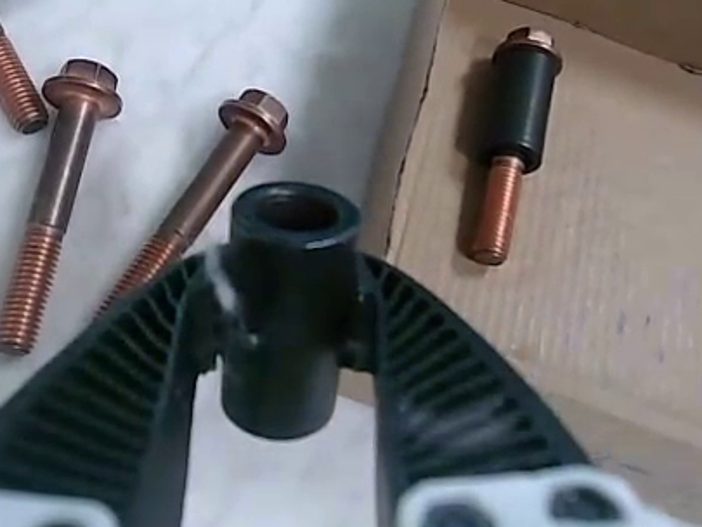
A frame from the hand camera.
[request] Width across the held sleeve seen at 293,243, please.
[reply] About 1.8 cm.
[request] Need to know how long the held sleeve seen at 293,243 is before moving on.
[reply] About 4.2 cm.
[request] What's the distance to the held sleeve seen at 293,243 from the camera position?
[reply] About 11.3 cm.
